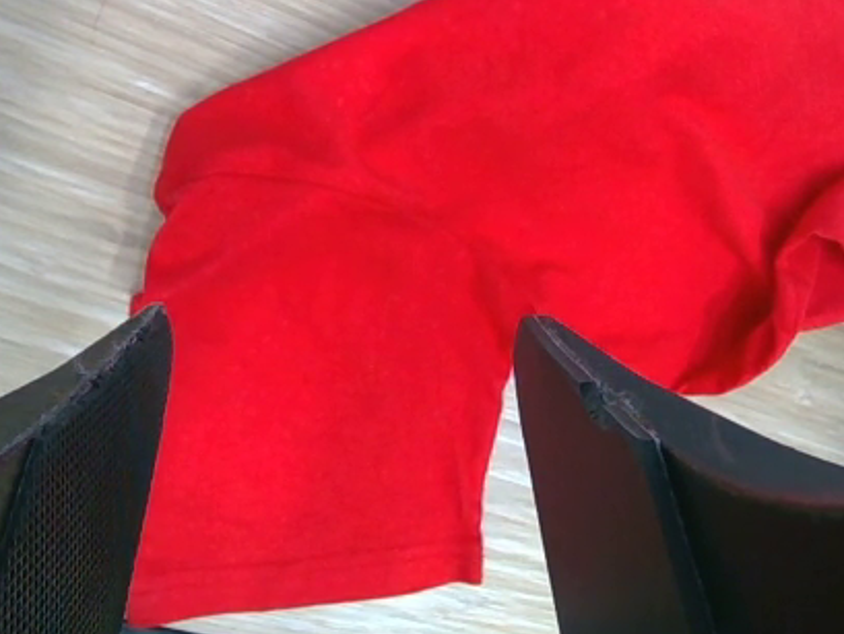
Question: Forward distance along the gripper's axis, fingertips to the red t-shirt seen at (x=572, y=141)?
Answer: approximately 201 millimetres

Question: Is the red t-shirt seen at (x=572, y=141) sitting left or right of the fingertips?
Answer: right

